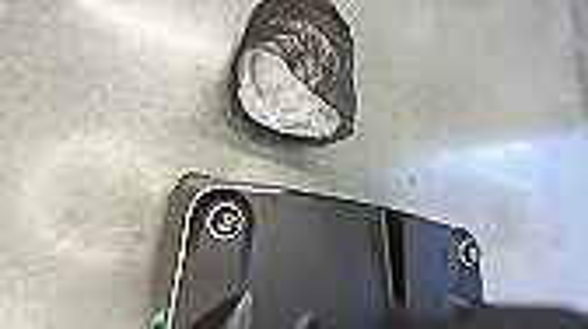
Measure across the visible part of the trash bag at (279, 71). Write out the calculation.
Actual size ≈ 25.5 cm
Endpoints: (236, 71), (351, 71)
Apparent size = 351 - 236 = 115 px
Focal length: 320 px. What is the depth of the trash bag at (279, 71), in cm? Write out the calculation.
Depth = focal length * actual size / apparent size = 320 * 25.5 / 115 = 71.0 cm
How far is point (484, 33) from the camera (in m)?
1.306
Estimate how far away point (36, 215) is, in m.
0.641
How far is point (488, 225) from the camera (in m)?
1.219
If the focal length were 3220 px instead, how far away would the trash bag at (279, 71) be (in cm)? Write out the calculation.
Depth = focal length * actual size / apparent size = 3220 * 25.5 / 115 = 714.0 cm
